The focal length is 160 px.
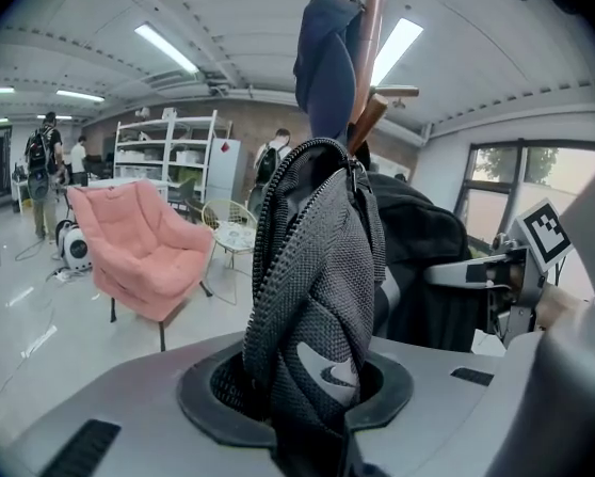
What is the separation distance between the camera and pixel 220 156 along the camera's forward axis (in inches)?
94.43

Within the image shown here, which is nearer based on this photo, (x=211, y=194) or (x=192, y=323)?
(x=192, y=323)

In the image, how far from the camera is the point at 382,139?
2.762 m

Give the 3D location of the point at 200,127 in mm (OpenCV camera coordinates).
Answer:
(-1903, -2276, 2608)

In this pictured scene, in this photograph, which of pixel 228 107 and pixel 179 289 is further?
pixel 228 107

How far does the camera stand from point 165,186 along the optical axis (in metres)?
1.393

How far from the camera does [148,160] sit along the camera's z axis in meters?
2.428

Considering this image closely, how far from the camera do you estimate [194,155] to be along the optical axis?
2.488 m

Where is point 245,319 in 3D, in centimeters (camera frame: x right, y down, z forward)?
(-38.4, 60.5, 108.1)

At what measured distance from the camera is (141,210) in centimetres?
81.2

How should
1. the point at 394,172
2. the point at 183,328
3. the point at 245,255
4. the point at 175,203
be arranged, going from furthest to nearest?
the point at 394,172, the point at 175,203, the point at 245,255, the point at 183,328

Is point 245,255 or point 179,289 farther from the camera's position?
point 245,255

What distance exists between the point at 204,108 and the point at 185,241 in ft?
11.396

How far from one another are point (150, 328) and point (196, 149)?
313.7 cm

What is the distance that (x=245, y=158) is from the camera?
2800mm

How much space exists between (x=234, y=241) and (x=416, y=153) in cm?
386.6

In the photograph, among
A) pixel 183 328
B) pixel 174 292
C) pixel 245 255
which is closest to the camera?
pixel 174 292

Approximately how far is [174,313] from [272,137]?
3186 millimetres

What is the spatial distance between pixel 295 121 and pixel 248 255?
2.652 metres

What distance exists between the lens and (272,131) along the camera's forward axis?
110.45 inches

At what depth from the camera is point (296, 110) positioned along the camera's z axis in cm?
268.3

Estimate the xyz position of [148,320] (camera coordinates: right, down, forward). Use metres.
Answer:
(-1.014, 0.550, 0.768)

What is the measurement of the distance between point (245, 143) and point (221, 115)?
2.782 feet
